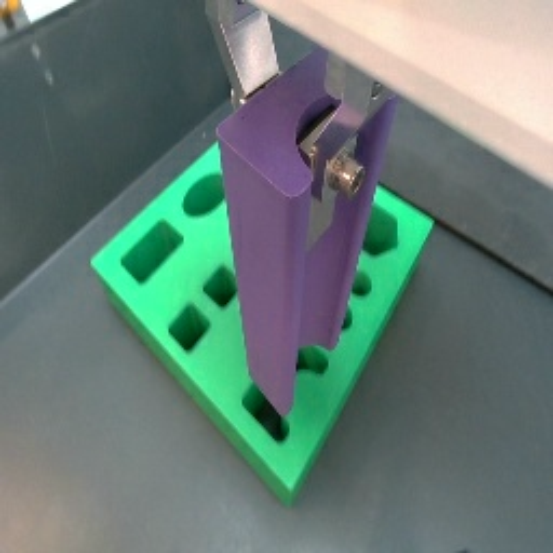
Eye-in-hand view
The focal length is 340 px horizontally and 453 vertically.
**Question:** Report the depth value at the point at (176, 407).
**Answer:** about 292 millimeters

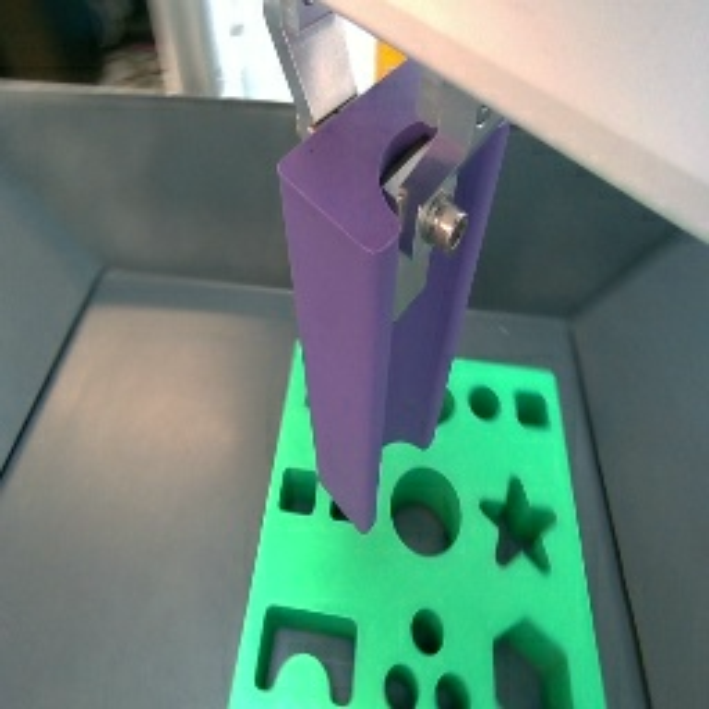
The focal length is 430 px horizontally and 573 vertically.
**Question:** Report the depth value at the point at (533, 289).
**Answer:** about 456 millimeters

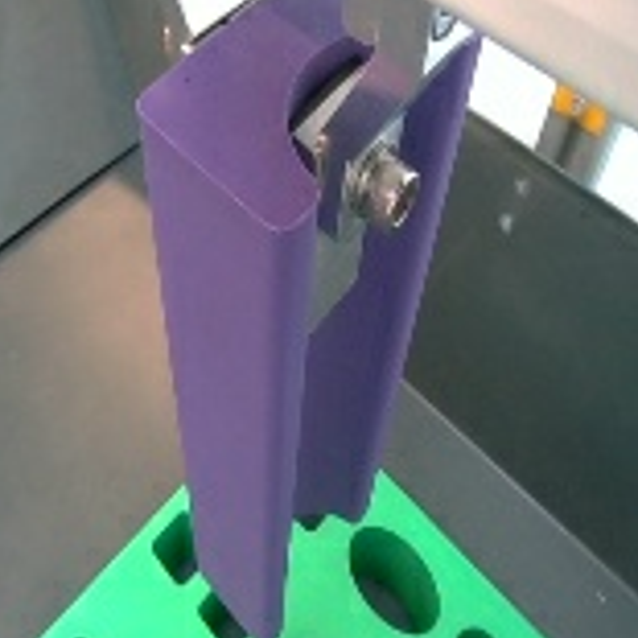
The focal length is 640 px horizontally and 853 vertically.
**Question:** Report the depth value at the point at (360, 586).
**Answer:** about 398 millimeters

